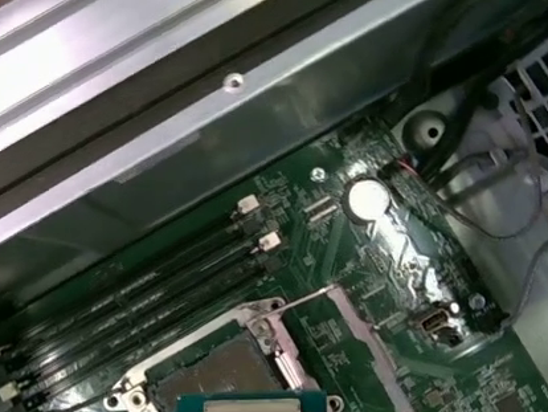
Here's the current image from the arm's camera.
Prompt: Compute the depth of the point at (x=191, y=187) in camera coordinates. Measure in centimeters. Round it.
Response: The point at (x=191, y=187) sits about 23 cm away.

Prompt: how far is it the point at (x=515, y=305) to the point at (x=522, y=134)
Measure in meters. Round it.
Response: Roughly 0.09 m.

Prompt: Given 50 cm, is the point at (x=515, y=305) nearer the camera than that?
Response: Yes.

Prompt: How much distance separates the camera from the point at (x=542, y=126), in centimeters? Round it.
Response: Looks like 28 cm.

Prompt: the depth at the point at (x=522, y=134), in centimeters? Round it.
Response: Roughly 29 cm.

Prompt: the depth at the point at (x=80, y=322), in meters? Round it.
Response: Close to 0.25 m.

